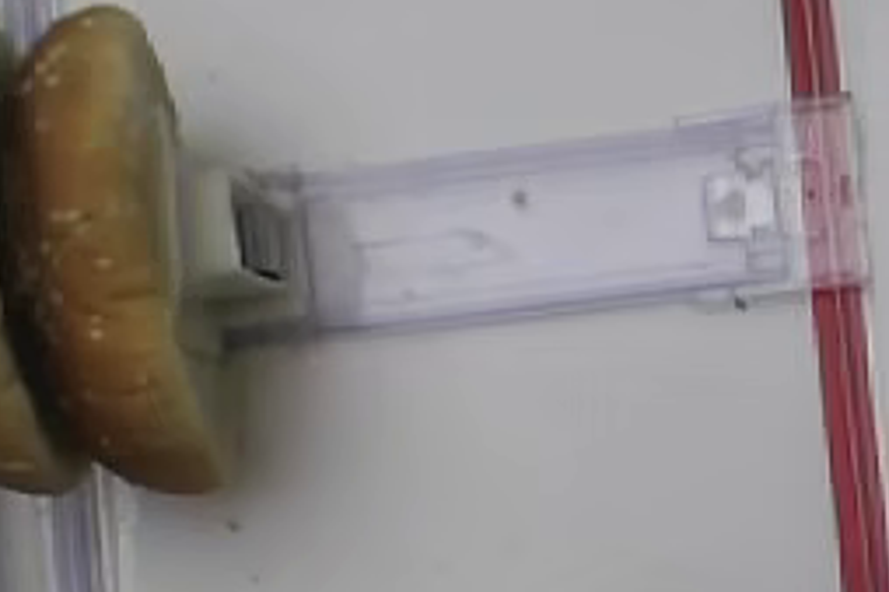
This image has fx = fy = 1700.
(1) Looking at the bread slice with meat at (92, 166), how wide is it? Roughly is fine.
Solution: 1 inch
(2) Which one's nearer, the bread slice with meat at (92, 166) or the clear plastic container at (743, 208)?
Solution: the bread slice with meat
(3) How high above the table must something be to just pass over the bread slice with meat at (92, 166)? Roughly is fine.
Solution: 3 inches
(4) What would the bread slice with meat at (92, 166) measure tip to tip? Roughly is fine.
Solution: 3 inches
